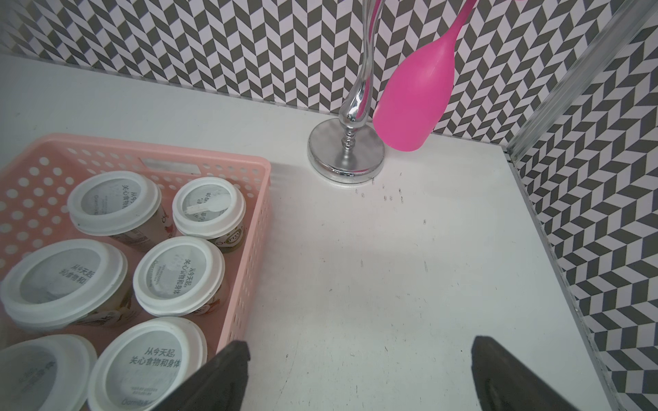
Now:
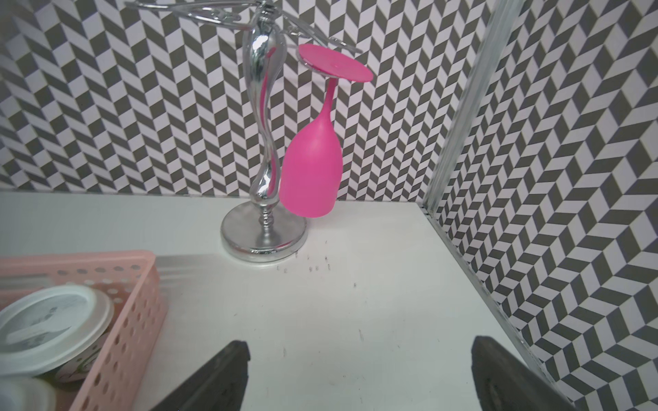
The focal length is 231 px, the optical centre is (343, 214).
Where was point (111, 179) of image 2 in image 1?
[212, 78]
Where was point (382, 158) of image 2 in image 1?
[481, 88]
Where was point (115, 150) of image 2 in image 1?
[216, 47]
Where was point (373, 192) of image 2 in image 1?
[454, 126]
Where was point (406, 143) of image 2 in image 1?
[518, 72]
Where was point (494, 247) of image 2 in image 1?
[582, 214]
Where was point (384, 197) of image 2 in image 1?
[464, 134]
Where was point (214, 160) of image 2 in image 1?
[301, 68]
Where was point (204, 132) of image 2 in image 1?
[295, 34]
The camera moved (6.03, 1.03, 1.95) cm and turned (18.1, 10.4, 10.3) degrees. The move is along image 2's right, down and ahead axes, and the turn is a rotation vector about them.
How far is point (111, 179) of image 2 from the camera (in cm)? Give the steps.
Same point in image 1: (212, 78)
Lens distortion: small, but non-square pixels can throw off triangulation
Estimated depth ≈ 44.0 cm
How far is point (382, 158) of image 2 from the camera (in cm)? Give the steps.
Same point in image 1: (481, 88)
Lens distortion: small, but non-square pixels can throw off triangulation
Estimated depth ≈ 55.8 cm
